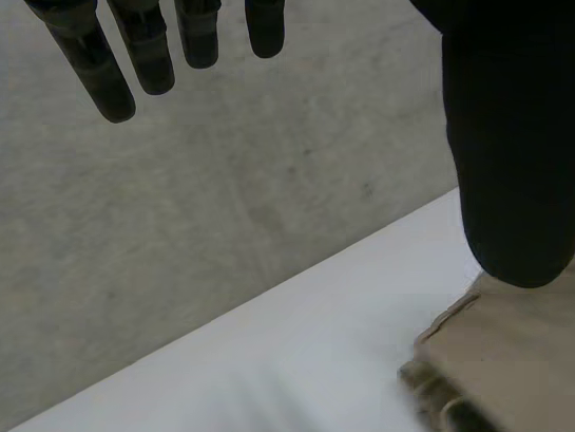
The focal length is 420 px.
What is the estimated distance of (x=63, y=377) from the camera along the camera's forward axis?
533 mm

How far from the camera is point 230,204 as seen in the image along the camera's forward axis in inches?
23.65

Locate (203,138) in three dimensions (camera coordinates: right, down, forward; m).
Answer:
(-0.119, -0.109, 0.581)

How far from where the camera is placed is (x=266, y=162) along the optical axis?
61.7 cm

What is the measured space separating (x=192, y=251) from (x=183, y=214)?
0.054 meters

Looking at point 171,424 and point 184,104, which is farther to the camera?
point 184,104

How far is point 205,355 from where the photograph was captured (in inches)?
19.98

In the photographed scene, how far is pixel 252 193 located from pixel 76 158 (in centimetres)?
24.0

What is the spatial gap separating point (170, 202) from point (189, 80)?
17.0 centimetres

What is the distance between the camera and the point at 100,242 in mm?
540

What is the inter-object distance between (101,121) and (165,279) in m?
0.226

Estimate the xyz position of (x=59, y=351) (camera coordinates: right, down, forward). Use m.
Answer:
(-0.296, 0.176, 0.530)

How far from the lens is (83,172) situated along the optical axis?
0.527 metres

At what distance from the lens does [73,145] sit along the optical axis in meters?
0.520

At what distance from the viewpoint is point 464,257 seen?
53.0 cm

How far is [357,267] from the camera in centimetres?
59.0

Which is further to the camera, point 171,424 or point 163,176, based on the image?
point 163,176

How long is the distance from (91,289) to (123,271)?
0.046 m

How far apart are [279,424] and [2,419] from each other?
385mm

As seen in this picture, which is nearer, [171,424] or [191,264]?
[171,424]

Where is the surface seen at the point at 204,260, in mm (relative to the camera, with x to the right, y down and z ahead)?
(-120, 63, 592)
